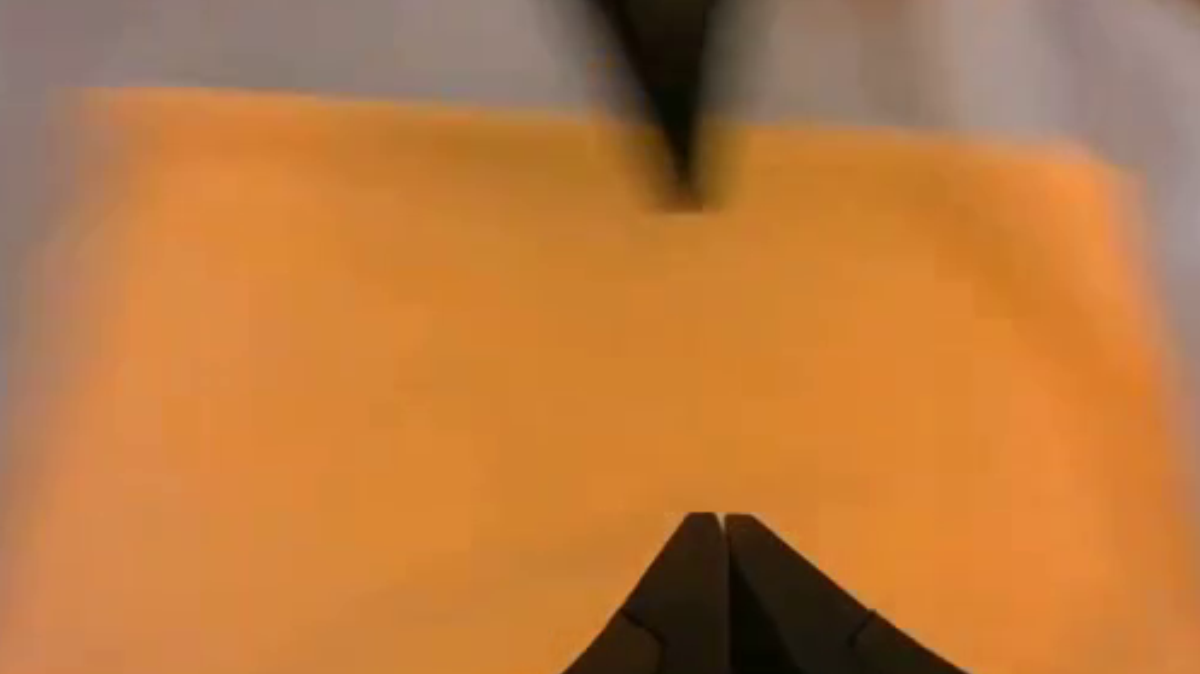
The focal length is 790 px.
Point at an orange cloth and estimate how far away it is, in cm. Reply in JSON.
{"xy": [414, 368], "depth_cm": 20.9}
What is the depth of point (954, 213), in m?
0.249
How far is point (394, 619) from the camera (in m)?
0.186
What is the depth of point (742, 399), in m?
0.217
